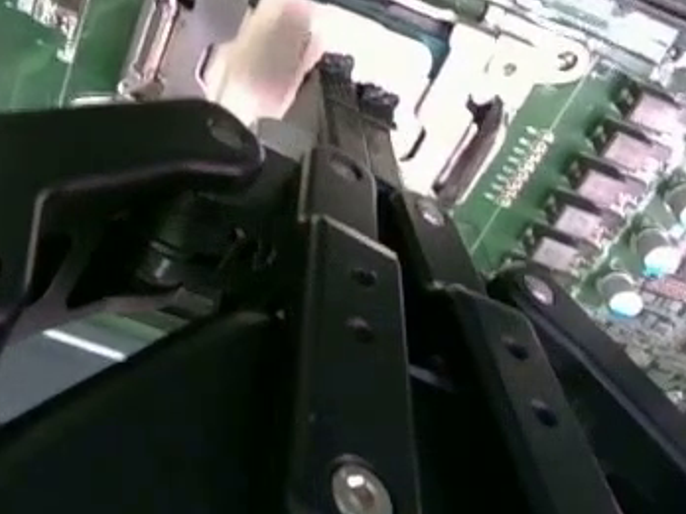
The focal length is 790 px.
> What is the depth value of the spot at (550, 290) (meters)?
0.125
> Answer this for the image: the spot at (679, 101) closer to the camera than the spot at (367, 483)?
nope
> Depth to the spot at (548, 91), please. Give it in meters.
0.175
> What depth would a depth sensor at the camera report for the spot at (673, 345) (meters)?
0.220
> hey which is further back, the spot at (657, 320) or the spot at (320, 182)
spot at (657, 320)
